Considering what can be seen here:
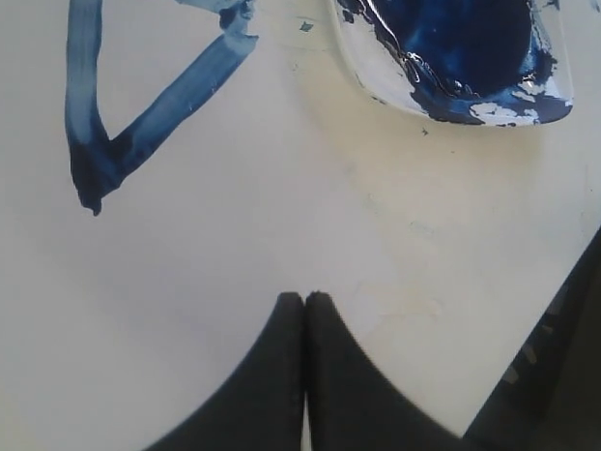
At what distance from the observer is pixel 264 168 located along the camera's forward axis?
26.3 cm

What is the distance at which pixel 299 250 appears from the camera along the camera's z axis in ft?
0.90

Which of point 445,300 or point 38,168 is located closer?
point 38,168

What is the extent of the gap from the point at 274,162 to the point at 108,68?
0.316ft

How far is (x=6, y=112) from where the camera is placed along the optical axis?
0.21 meters

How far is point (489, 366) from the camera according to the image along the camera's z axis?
33.7 centimetres

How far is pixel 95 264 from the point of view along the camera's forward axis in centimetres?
22.7

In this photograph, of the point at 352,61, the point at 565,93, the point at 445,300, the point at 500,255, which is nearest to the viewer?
the point at 352,61

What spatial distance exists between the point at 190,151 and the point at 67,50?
2.81 inches

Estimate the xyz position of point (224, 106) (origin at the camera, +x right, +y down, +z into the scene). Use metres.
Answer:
(-0.041, -0.064, 0.254)

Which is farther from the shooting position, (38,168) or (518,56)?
(518,56)

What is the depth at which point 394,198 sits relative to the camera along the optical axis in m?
0.31

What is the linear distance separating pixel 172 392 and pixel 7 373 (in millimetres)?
72

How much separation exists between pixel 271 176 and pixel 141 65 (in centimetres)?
8.7

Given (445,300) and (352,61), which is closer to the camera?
(352,61)

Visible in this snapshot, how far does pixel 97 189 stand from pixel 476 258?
250 mm

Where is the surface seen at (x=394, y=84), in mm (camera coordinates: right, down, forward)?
(61, -91, 304)

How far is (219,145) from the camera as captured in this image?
0.25 meters

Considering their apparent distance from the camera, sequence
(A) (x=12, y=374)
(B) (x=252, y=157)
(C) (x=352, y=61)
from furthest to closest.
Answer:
(C) (x=352, y=61) → (B) (x=252, y=157) → (A) (x=12, y=374)

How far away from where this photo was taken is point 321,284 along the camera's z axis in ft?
0.92

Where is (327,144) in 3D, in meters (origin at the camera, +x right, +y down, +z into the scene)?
(0.016, -0.049, 0.285)

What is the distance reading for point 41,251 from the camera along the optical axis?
0.711 ft

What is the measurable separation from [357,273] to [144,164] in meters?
0.14
